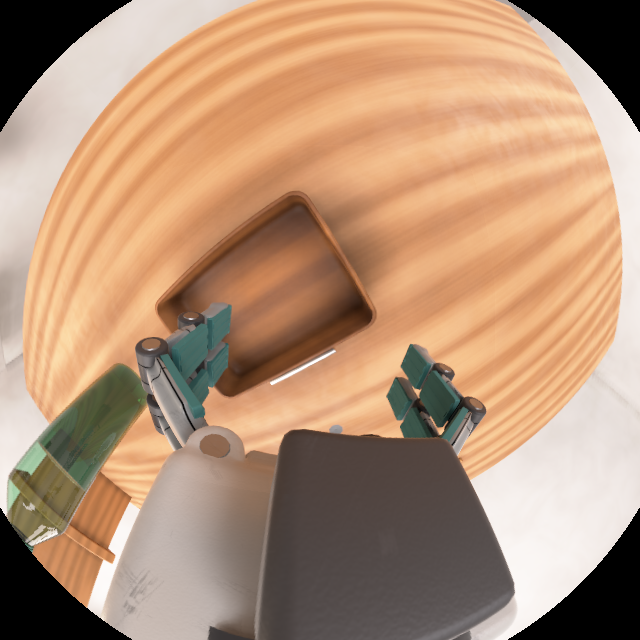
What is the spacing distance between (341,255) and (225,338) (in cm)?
12.7

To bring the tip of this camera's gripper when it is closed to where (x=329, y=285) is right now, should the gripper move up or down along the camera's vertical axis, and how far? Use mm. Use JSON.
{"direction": "up", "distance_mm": 51}

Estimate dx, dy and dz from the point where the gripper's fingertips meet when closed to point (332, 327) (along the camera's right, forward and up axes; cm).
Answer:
(1.2, 2.6, 1.9)

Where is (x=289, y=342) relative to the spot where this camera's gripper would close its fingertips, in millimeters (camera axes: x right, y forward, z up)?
(-24, 41, 5)

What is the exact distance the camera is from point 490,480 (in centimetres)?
120.2

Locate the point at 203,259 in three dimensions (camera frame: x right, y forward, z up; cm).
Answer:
(-7.5, 12.7, 3.9)

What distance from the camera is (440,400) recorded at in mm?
99

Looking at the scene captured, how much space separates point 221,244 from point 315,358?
0.343 ft

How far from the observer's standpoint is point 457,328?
0.634 ft

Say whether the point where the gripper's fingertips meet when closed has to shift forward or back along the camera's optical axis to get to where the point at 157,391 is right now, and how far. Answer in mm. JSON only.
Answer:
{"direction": "back", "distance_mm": 89}

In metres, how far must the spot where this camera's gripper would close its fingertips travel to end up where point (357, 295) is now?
0.061

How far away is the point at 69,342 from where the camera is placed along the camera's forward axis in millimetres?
197

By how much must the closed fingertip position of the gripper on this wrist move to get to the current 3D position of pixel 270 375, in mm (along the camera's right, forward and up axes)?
(-35, 14, -17)

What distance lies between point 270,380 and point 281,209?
0.403 feet

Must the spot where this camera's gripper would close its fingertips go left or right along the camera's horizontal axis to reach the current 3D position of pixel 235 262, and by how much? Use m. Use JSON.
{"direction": "left", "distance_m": 0.065}

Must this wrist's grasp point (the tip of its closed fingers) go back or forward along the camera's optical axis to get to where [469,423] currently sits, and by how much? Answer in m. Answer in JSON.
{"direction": "back", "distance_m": 0.070}

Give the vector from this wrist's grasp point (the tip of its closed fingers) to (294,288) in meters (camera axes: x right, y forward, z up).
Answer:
(-0.018, 0.025, 0.049)

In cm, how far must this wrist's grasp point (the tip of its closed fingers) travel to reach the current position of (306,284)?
5.8

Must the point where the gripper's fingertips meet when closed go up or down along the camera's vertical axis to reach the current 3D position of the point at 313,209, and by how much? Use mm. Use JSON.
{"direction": "up", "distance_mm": 89}

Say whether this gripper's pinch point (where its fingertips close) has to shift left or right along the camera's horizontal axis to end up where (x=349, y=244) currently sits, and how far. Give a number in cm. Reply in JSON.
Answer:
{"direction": "right", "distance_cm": 2.5}
